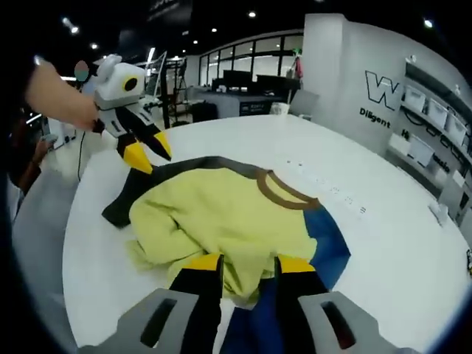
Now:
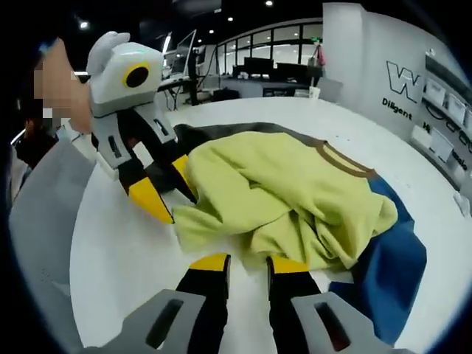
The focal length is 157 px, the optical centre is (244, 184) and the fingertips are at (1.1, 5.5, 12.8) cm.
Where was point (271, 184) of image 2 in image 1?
[189, 227]
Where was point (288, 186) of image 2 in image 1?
[203, 229]
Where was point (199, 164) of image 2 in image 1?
[134, 216]
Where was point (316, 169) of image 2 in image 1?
[246, 205]
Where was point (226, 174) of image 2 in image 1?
[153, 222]
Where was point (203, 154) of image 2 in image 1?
[138, 208]
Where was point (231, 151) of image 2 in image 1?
[164, 200]
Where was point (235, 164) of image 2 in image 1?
[168, 208]
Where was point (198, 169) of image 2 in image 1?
[134, 221]
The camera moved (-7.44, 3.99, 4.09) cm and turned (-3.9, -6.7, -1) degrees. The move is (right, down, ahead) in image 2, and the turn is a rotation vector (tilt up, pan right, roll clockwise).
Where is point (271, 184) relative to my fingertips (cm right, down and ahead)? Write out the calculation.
In image 1: (189, 227)
Lens distortion: too large to triangulate
Depth by eye ≈ 14.6 cm
Right of the camera = (x - centre x) * depth / focal length = (271 - 244) * 14.6 / 157 = 2.5 cm
Down from the camera = (y - centre y) * depth / focal length = (184 - 184) * 14.6 / 157 = 0.0 cm
From the fingertips = (right, down, depth) - fingertips = (2.5, 0.0, 14.6) - (1.1, 5.5, 12.8) = (1.4, -5.5, 1.8) cm
Would closing now pinch that exact spot? no
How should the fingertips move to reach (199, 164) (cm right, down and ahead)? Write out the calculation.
In image 1: (134, 216)
Lens distortion: too large to triangulate
Depth by eye ≈ 13.7 cm
Right of the camera ≈ -4.1 cm
Down from the camera ≈ -1.9 cm
From the fingertips = (right, down, depth) - fingertips = (-4.1, -1.9, 13.7) - (1.1, 5.5, 12.8) = (-5.2, -7.4, 0.9) cm
Would closing now pinch that exact spot? no
